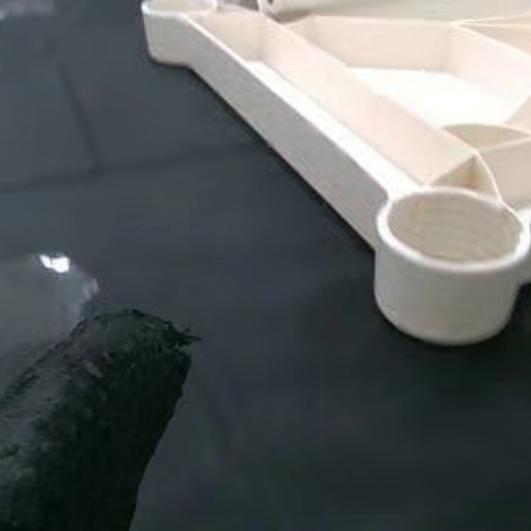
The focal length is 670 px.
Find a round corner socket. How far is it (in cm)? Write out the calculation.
Position in the image: (453, 249)
Endpoints: (453, 189), (453, 344)
Size in the image = 344 - 189 = 155 px
True size: about 5.8 cm
Depth = focal length * true size / size in the image = 670 * 5.8 / 155 = 25.1 cm
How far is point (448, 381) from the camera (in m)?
0.236
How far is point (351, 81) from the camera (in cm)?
35.8
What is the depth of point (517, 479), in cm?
20.4
